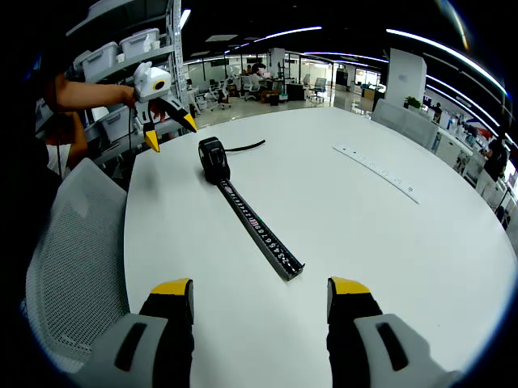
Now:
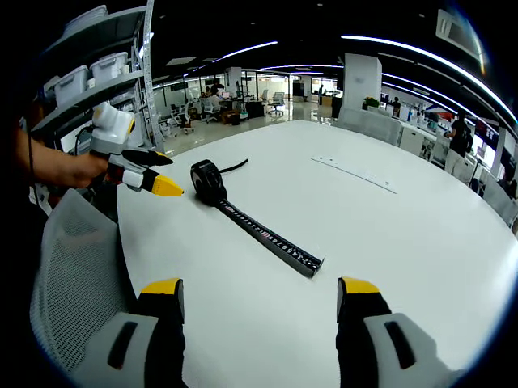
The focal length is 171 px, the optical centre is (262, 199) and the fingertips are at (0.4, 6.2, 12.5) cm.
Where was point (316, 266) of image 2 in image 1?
[294, 270]
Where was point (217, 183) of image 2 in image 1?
[219, 162]
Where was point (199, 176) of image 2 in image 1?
[203, 153]
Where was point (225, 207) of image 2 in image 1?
[224, 187]
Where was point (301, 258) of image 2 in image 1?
[282, 256]
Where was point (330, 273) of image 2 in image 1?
[310, 281]
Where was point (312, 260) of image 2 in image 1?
[293, 262]
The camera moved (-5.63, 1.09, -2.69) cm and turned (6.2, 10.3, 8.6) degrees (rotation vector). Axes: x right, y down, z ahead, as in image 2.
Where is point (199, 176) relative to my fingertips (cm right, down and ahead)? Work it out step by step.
Match in image 1: (203, 153)
Lens distortion: small
With the camera's turn undone = (203, 153) rotated by (-6.2, -10.3, -8.6) degrees = (162, 181)
Disparity in x = 162 − 199 = -37 px
Pixels from centre = 162 − 262 = -100 px
Depth = (focal length × move right − pixels from centre × move ahead) ÷ disparity = (171 × (-5.63) − (-100) × (-2.69)) ÷ (-37) = (-962.73 − 269) ÷ (-37) = -1231.73 ÷ (-37) = 33.3 cm
Right of the camera ≈ -12.8 cm
Down from the camera ≈ -4.7 cm
From the fingertips = (right, down, depth) − fingertips = (-12.8, -4.7, 33.3) − (0.4, 6.2, 12.5) = (-13.2, -10.9, 20.8) cm
Would closing now pinch that exact spot? no
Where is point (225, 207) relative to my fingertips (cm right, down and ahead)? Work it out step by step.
Match in image 1: (224, 187)
Lens distortion: small
With the camera's turn undone = (224, 187) rotated by (-6.2, -10.3, -8.6) degrees = (190, 214)
Disparity in x = 190 − 225 = -35 px
Pixels from centre = 190 − 262 = -72 px
Depth = (focal length × move right − pixels from centre × move ahead) ÷ disparity = (171 × (-5.63) − (-72) × (-2.69)) ÷ (-35) = (-962.73 − 193.68) ÷ (-35) = -1156.41 ÷ (-35) = 33.0 cm
Right of the camera = (x − centre x) × depth ÷ focal length = (225 − 262) × 33.0 ÷ 171 = -7.1 cm
Down from the camera = (y − centre y) × depth ÷ focal length = (207 − 199) × 33.0 ÷ 171 = 1.5 cm
From the fingertips = (right, down, depth) − fingertips = (-7.1, 1.5, 33.0) − (0.4, 6.2, 12.5) = (-7.5, -4.7, 20.5) cm
Would closing now pinch that exact spot? no
